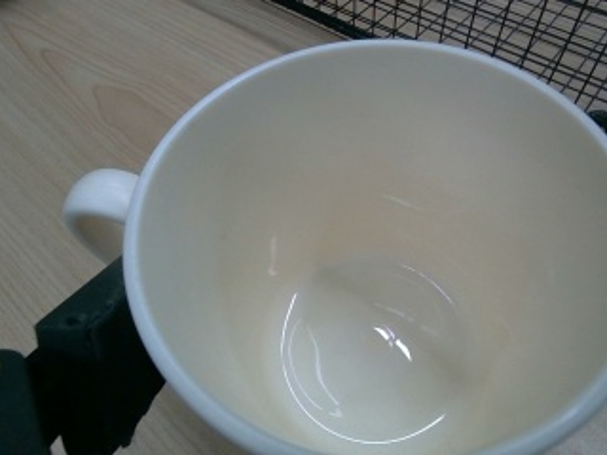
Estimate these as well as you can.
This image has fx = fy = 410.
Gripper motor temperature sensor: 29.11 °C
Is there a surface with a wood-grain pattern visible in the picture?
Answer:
Yes, a surface with a light wood-grain pattern is visible.
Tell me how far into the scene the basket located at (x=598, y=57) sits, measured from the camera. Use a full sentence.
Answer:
The camera is separated from the basket located at (x=598, y=57) by 7.5 in.
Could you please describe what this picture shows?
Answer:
The picture shows a close view into a white mug above a light wood-grain surface, with a dark gripper part at the lower left and a black wire mesh object at the upper right.
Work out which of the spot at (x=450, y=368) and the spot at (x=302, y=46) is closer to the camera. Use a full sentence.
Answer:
Of the two, the spot at (x=450, y=368) and the spot at (x=302, y=46), the one nearest the camera is the spot at (x=450, y=368).
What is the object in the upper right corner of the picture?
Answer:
It is a black wire mesh object that resembles a basket or rack.
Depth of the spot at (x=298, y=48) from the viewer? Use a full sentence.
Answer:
The scene depth at the spot at (x=298, y=48) is 9.3 in.
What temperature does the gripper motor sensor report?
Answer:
29.11 °C
